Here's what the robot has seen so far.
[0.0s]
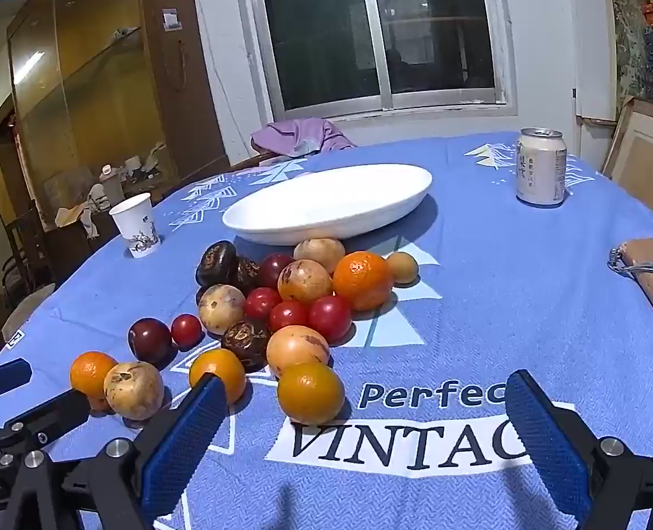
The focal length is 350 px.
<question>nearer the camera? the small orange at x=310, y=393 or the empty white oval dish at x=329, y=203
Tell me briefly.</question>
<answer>The small orange is in front.</answer>
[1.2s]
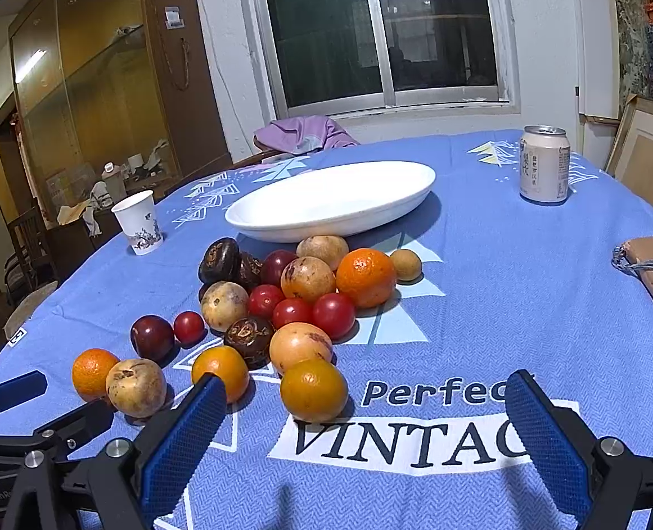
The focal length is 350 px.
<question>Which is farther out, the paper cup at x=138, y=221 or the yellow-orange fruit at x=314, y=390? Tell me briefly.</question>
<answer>The paper cup is the farther one.</answer>
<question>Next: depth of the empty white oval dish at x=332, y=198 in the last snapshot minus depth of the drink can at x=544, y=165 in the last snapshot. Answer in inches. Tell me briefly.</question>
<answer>It's 6 in farther away.</answer>
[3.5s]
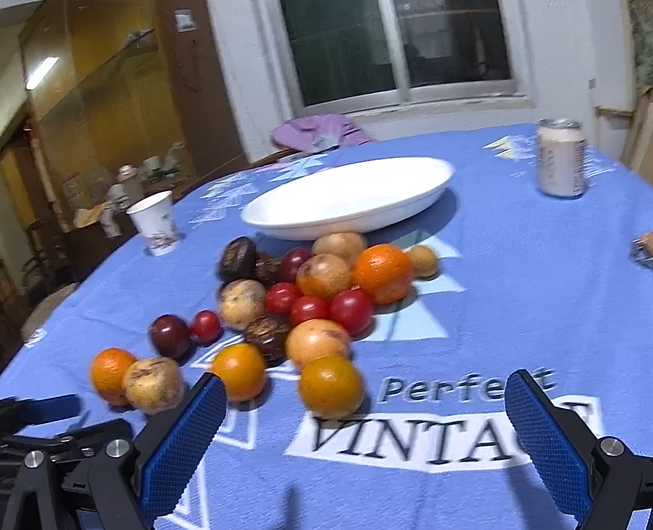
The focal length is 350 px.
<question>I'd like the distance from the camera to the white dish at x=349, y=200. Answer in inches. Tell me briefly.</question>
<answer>Looks like 18 in.</answer>
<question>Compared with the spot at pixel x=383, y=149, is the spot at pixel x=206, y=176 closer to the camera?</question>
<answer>no</answer>
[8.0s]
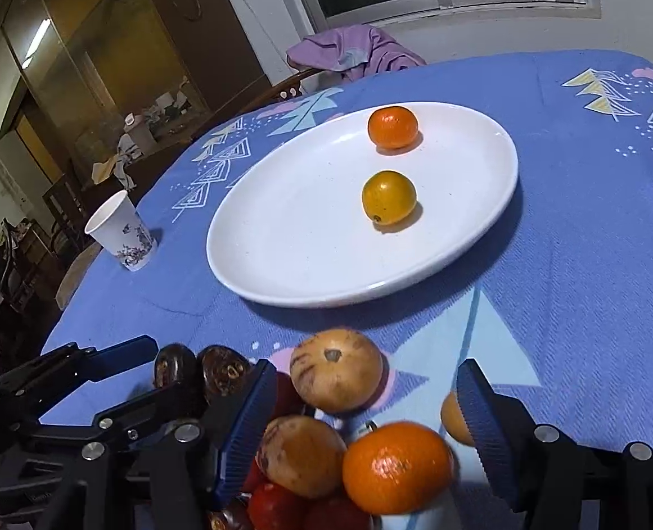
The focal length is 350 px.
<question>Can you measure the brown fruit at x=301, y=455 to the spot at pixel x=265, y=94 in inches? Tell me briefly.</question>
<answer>They're about 47 in apart.</answer>
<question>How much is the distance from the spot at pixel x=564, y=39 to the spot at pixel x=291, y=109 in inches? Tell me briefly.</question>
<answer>Looks like 43 in.</answer>
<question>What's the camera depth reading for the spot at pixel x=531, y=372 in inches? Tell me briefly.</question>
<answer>Looks like 6 in.</answer>
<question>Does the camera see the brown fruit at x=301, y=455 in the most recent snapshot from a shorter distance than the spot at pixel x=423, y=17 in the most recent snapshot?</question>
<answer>yes</answer>
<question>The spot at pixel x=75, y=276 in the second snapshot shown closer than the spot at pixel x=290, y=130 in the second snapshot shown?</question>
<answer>yes</answer>
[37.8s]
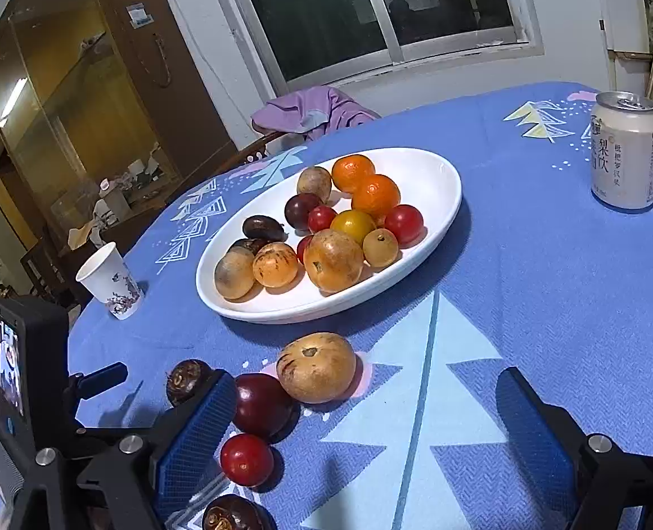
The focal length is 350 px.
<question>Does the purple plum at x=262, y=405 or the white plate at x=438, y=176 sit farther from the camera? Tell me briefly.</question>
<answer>The white plate, I'd say.</answer>
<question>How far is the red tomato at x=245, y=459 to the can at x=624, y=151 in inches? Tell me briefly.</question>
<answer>~13 in</answer>
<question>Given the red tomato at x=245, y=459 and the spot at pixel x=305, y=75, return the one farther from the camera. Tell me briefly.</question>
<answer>Farther: the spot at pixel x=305, y=75</answer>
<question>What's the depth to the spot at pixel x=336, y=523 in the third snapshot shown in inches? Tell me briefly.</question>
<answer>It's roughly 5 in from the lens.</answer>
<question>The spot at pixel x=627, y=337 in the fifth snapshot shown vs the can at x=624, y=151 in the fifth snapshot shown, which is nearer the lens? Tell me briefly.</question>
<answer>The spot at pixel x=627, y=337 in the fifth snapshot shown sits closer.</answer>
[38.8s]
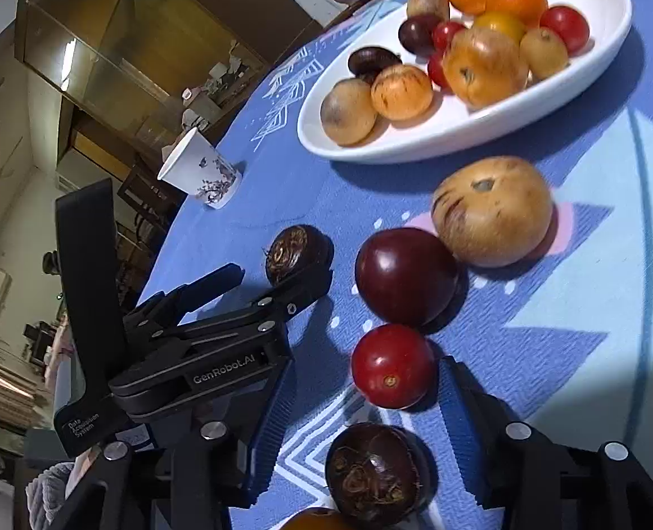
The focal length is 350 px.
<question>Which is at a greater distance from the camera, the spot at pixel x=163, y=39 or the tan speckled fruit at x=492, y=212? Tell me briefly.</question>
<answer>The spot at pixel x=163, y=39.</answer>
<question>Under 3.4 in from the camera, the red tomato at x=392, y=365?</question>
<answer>no</answer>
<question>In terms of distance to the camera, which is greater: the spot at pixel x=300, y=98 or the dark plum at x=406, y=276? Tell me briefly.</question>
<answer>The spot at pixel x=300, y=98 is the farther one.</answer>
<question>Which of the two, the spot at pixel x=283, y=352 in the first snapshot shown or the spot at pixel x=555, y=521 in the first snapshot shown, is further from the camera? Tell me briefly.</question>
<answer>Probably the spot at pixel x=283, y=352 in the first snapshot shown.</answer>
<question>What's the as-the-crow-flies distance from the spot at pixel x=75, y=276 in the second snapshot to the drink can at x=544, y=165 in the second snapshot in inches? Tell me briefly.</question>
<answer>~28 in</answer>
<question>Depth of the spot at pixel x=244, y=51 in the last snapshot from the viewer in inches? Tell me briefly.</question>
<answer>Maybe 42 in.</answer>
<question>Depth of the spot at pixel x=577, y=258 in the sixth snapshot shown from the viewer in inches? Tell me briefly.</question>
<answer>4 in, roughly.</answer>
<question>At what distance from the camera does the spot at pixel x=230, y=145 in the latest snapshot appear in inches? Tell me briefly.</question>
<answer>That's 21 in.</answer>
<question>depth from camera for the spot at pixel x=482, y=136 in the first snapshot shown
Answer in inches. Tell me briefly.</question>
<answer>That's 26 in.</answer>
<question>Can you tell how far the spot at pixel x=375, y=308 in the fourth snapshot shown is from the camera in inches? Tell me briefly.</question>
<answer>8 in or so.</answer>
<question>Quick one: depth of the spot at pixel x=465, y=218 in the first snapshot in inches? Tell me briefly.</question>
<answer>It's 15 in away.</answer>
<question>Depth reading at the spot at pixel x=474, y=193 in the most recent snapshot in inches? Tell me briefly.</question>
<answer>It's 4 in away.</answer>
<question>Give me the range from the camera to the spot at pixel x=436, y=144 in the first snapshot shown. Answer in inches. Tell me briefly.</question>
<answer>Estimated at 26 in.</answer>
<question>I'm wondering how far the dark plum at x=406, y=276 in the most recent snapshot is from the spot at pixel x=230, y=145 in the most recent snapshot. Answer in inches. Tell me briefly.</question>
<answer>19 in</answer>
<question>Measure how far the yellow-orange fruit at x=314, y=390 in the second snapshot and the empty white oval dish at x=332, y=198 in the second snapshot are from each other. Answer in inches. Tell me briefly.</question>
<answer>It comes to 14 in.</answer>
